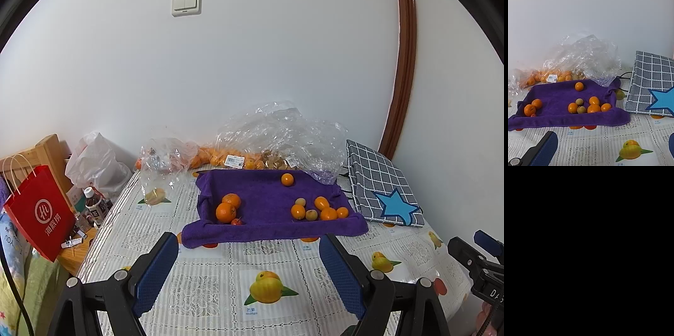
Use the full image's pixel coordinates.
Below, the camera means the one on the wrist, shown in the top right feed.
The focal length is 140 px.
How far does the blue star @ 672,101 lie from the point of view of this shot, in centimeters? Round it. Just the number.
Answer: 38
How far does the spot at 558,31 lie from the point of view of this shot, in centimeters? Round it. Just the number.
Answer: 64
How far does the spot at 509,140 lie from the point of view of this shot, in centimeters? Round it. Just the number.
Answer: 36
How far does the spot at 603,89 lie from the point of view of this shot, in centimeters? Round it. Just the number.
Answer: 52
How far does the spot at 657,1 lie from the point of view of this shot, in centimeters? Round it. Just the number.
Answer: 53
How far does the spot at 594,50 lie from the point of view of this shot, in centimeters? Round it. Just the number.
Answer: 55
